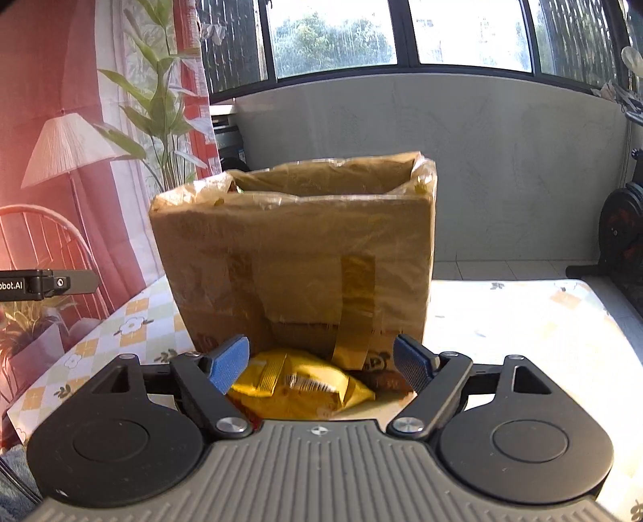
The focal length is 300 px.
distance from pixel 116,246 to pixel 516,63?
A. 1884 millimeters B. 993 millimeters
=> A
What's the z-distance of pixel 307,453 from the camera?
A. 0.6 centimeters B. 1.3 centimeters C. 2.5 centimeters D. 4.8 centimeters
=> D
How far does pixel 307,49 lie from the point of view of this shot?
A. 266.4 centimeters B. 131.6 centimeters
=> B
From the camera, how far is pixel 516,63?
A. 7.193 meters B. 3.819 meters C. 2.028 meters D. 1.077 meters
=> D
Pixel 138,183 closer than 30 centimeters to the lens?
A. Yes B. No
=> B
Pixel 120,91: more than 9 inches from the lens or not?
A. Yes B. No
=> A
